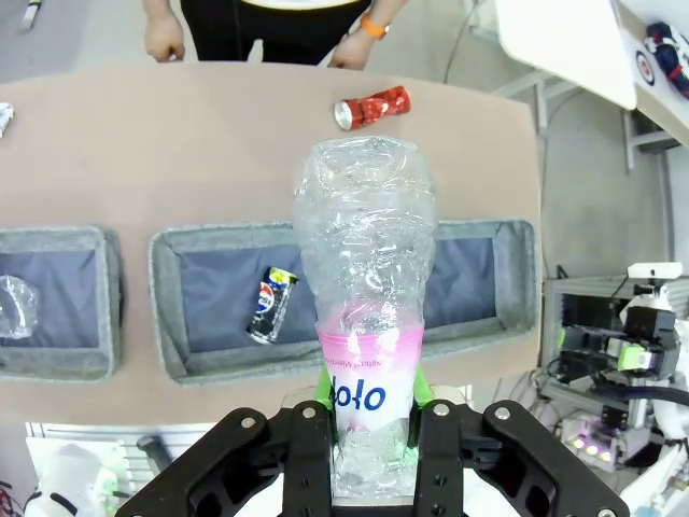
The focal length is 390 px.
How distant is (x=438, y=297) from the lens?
69.9 centimetres

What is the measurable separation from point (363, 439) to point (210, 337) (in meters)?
0.52

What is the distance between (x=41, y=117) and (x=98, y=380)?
17.33 inches

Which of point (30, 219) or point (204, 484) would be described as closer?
point (204, 484)

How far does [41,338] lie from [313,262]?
2.052ft

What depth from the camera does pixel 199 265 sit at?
0.57m

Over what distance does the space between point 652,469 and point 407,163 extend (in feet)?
6.80

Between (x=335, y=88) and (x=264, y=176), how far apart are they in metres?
0.20

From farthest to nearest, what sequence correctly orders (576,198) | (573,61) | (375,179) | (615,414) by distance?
(576,198) → (615,414) → (573,61) → (375,179)

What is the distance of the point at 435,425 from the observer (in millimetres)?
103

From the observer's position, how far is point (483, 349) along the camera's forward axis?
29.24 inches

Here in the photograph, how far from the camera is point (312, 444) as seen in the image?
9.2 centimetres

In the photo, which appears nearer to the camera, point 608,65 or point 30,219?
point 30,219

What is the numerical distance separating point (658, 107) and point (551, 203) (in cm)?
84.3

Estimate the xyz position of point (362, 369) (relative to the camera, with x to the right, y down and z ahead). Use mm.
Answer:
(4, 30, 107)

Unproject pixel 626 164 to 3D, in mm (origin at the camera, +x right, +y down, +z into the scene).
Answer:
(1989, -719, 2251)

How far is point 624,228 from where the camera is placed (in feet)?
7.33

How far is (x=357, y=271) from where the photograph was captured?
109 mm

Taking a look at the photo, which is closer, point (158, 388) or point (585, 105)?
point (158, 388)

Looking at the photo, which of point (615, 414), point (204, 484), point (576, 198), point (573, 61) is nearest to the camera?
point (204, 484)

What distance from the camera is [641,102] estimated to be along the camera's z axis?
120.6 cm

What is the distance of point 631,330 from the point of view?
0.39 meters

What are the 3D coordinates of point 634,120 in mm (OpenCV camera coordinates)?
(2180, -1102, 2273)
